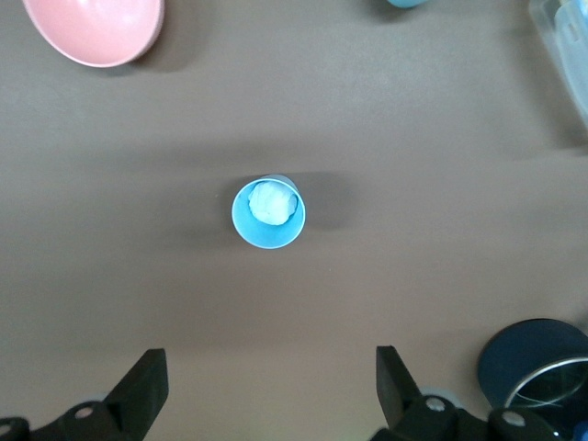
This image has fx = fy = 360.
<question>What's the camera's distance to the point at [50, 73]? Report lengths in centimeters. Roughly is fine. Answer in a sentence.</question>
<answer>The depth of the point at [50, 73] is 41 centimeters.</answer>
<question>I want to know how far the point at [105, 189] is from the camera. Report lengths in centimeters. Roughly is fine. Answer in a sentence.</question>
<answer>The point at [105, 189] has a depth from the camera of 45 centimeters.</answer>
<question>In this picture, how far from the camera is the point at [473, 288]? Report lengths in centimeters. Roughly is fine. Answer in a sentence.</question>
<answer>Along the camera's viewing axis, the point at [473, 288] is 48 centimeters out.</answer>
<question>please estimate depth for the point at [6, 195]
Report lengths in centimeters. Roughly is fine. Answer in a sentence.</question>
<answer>The range from the camera to the point at [6, 195] is 46 centimeters.</answer>
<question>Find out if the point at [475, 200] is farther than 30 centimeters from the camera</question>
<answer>yes</answer>
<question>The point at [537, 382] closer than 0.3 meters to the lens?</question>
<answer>no</answer>
